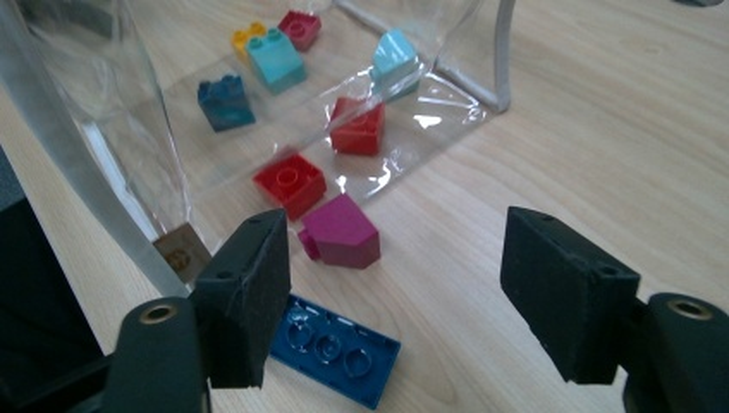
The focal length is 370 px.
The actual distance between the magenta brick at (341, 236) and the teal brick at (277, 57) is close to 16.7 cm.
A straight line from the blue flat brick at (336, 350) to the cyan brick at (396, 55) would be 19.2 cm long.
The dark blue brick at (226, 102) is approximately 3.1 cm in width.
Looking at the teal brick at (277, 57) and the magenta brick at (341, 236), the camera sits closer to the magenta brick.
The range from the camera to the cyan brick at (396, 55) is 25.5 cm.
